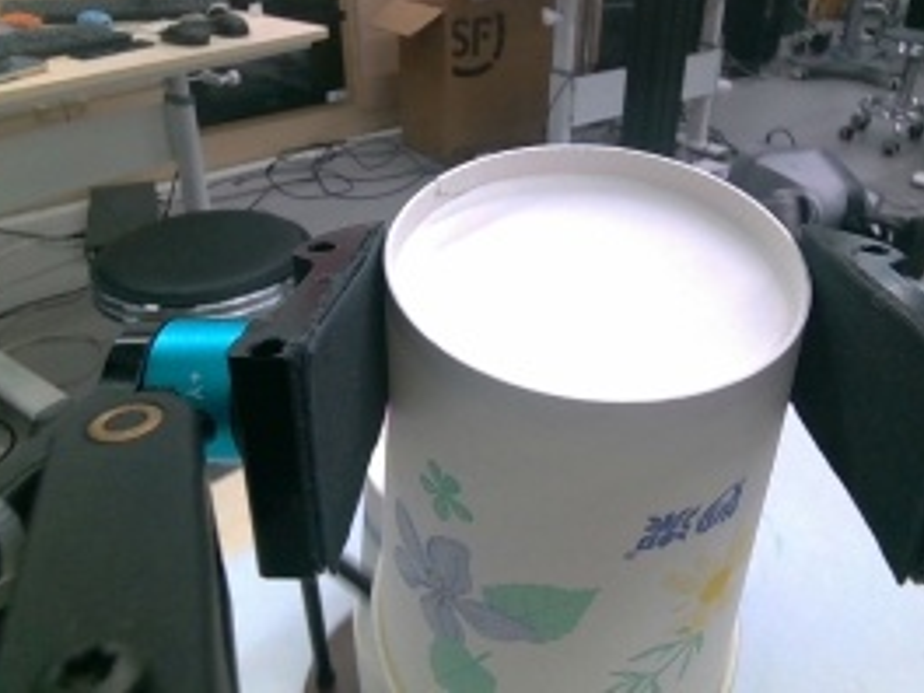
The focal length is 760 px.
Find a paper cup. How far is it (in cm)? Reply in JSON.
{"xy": [600, 281], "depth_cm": 9.3}
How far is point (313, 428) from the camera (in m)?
0.07
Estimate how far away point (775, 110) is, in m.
3.28
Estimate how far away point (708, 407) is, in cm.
7.9
